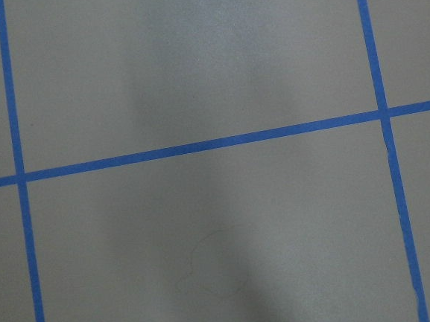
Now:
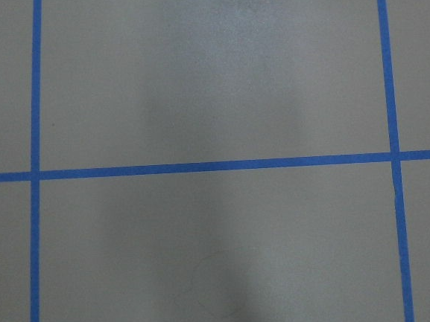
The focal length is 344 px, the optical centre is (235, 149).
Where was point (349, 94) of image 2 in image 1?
[330, 56]
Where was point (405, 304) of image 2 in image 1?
[409, 262]
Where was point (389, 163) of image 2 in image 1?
[378, 121]
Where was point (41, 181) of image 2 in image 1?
[28, 183]
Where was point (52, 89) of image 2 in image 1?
[27, 88]
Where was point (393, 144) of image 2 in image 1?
[380, 102]
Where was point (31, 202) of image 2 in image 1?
[21, 205]
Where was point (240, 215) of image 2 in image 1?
[232, 192]
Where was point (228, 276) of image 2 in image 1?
[228, 255]
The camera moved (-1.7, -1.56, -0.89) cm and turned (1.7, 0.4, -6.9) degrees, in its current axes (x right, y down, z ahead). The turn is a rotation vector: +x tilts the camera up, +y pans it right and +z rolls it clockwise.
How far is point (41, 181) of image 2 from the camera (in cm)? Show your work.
Match in image 1: (28, 183)
Lens distortion: small
Corrected for the turn = (28, 183) rotated by (-1.7, -0.4, 6.9) degrees = (21, 168)
Shift in x = 21 - 41 = -20 px
Pixels from centre = 21 - 235 = -214 px
Depth = (focal length * move right - pixels from centre * move ahead) / shift = (344 * (-1.7) - (-214) * (-0.89)) / (-20) = (-584.8 - 190.46) / (-20) = -775.26 / (-20) = 38.8 cm
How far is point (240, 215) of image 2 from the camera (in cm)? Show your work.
Match in image 1: (232, 192)
Lens distortion: small
Corrected for the turn = (232, 192) rotated by (-1.7, -0.4, 6.9) degrees = (224, 202)
Shift in x = 224 - 240 = -16 px
Pixels from centre = 224 - 235 = -11 px
Depth = (focal length * move right - pixels from centre * move ahead) / shift = (344 * (-1.7) - (-11) * (-0.89)) / (-16) = (-584.8 - 9.79) / (-16) = -594.59 / (-16) = 37.2 cm
